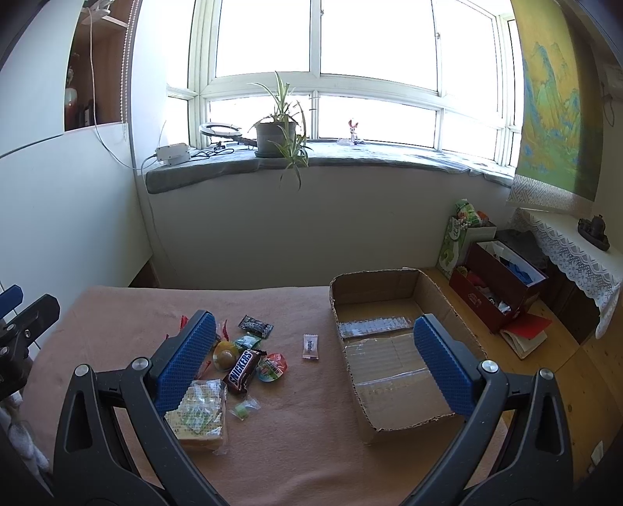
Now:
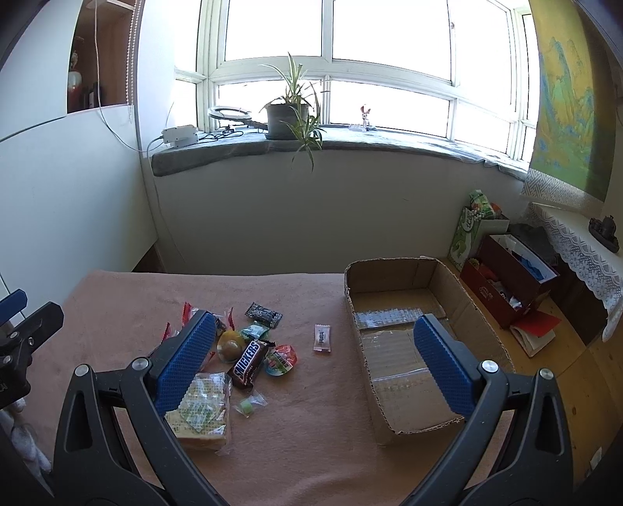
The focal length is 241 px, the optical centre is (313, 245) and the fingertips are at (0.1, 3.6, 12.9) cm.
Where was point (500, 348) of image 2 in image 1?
[479, 352]
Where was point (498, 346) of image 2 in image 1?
[477, 350]
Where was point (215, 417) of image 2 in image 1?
[212, 419]
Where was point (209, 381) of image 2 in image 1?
[206, 387]
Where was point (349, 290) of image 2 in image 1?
[334, 302]
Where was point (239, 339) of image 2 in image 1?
[233, 349]
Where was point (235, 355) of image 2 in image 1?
[230, 364]
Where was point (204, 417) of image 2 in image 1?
[202, 420]
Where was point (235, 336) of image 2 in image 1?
[229, 346]
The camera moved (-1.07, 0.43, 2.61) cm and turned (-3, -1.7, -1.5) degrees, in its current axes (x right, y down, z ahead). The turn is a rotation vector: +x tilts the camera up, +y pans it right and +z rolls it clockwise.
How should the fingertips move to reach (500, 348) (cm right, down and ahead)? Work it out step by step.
Match in image 1: (479, 352)
Lens distortion: too large to triangulate
Depth ~ 20.6 cm
Right of the camera ~ 22.9 cm
Down from the camera ~ 12.6 cm
From the fingertips = (right, down, depth) - fingertips = (22.9, 12.6, 20.6) - (0.1, 3.6, 12.9) = (22.8, 9.0, 7.7) cm
Between the fingers? no
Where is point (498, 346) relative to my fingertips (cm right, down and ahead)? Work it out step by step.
Match in image 1: (477, 350)
Lens distortion: too large to triangulate
Depth ~ 21.0 cm
Right of the camera ~ 22.8 cm
Down from the camera ~ 12.4 cm
From the fingertips = (right, down, depth) - fingertips = (22.8, 12.4, 21.0) - (0.1, 3.6, 12.9) = (22.7, 8.8, 8.1) cm
Between the fingers? no
